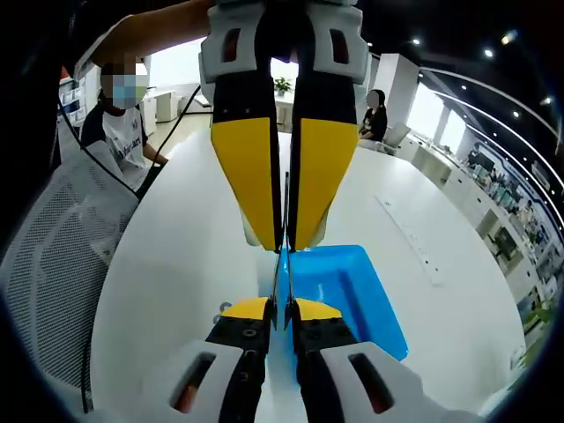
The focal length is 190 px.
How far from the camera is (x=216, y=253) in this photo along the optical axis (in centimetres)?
25.6

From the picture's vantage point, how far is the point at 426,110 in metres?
2.86

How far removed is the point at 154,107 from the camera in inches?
98.20

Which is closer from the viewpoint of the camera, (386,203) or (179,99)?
(386,203)

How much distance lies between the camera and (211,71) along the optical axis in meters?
0.05

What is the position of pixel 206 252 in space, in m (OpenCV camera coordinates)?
(-0.112, 0.053, 0.252)

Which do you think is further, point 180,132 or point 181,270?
point 180,132

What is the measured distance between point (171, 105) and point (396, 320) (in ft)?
14.89

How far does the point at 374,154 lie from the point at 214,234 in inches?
32.61

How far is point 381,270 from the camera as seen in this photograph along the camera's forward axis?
0.924ft

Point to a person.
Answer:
[119, 142]

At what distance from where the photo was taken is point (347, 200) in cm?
42.7

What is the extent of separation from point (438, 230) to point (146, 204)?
74.4cm

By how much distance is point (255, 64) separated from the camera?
53 mm

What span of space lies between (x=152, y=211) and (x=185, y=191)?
0.275ft

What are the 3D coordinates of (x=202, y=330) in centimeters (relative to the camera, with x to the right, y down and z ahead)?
(-9.3, 13.0, 16.9)

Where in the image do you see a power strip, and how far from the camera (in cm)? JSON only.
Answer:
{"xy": [410, 239], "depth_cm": 35.7}

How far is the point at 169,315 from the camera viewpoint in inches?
6.64

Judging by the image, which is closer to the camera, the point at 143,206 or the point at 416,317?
the point at 416,317
